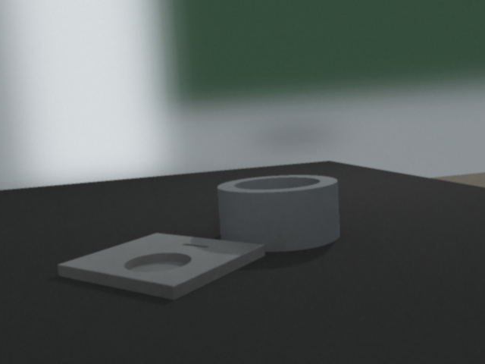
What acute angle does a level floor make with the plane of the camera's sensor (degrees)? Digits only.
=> 83
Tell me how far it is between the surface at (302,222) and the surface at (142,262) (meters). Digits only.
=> 0.129
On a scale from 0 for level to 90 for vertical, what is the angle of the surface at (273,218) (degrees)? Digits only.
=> 90
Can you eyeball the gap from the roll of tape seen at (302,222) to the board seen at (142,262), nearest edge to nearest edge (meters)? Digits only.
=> 0.007
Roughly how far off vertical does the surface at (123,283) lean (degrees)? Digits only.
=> 0
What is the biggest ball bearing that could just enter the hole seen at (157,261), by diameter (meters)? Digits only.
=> 0.049
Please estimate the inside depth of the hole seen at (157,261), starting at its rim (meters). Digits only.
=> 0.007
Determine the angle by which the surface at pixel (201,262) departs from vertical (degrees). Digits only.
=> 90
